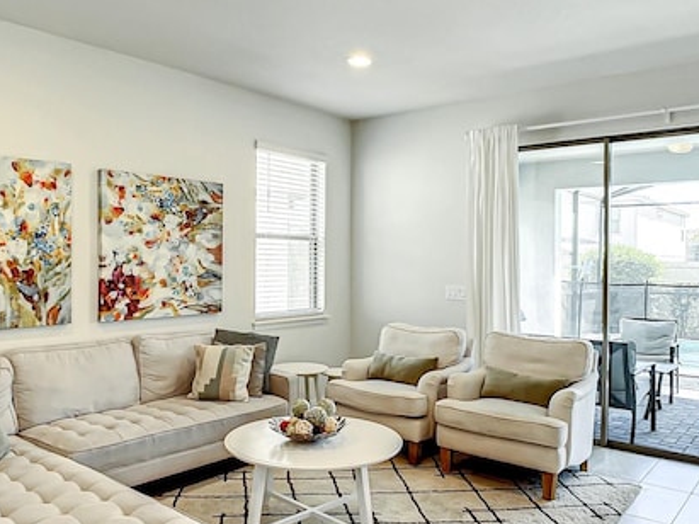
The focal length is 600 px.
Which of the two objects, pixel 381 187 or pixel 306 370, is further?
pixel 381 187

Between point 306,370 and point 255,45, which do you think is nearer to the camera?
point 255,45

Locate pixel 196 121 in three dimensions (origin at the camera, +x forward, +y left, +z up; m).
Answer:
(4.48, 1.14, 1.04)

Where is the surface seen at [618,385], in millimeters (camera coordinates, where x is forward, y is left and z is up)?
(4609, -2047, -946)

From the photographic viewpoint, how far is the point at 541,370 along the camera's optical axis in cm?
411

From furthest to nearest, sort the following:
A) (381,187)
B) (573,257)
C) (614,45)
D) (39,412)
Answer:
(381,187)
(573,257)
(614,45)
(39,412)

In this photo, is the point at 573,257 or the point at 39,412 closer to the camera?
the point at 39,412

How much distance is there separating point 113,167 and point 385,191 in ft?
8.46

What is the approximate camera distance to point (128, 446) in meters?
3.10

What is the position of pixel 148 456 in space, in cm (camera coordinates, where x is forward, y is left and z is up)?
(321, 109, -106)

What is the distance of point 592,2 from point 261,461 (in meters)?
2.84

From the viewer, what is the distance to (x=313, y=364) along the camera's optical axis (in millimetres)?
4797

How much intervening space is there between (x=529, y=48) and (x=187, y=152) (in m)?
2.45

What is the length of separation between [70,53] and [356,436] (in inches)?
114

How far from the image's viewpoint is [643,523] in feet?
10.5

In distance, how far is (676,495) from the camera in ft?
11.8

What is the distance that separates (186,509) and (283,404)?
1.02m

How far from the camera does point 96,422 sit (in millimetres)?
3296

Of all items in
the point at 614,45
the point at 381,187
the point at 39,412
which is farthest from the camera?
the point at 381,187

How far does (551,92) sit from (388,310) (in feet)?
7.65

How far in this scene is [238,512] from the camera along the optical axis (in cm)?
319

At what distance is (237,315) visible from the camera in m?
4.78

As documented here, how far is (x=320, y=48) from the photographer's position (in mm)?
3881
